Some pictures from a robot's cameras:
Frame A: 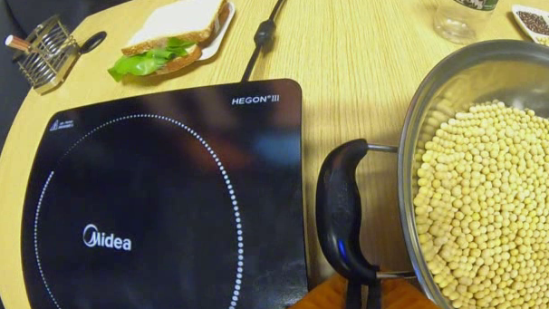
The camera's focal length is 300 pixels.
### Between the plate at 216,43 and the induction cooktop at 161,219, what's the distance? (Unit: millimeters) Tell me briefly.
199 mm

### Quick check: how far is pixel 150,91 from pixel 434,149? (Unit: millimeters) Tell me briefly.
approx 251 mm

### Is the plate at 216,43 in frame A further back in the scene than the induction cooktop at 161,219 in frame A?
yes

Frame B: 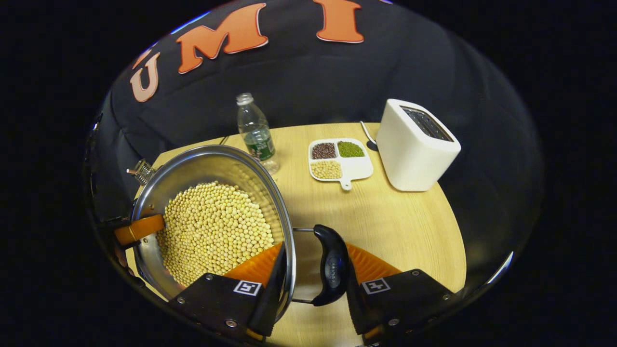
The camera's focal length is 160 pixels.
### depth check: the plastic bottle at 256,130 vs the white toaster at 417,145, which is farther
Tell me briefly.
That would be the plastic bottle.

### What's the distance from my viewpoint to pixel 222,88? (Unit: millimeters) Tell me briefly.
I'd say 433 mm.

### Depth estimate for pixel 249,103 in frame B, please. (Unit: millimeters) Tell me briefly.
Close to 242 mm.

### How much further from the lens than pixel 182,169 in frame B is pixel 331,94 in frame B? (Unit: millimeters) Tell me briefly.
Something like 326 mm.

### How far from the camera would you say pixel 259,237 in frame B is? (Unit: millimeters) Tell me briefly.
Roughly 162 mm.

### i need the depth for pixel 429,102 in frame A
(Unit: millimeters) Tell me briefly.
Maybe 129 mm.

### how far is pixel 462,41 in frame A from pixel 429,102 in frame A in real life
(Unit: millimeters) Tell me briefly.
Straight line: 164 mm.

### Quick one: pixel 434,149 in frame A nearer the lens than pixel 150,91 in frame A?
yes

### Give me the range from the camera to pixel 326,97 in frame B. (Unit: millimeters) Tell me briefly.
512 mm.

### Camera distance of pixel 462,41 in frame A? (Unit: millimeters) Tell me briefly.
It's about 218 mm away.

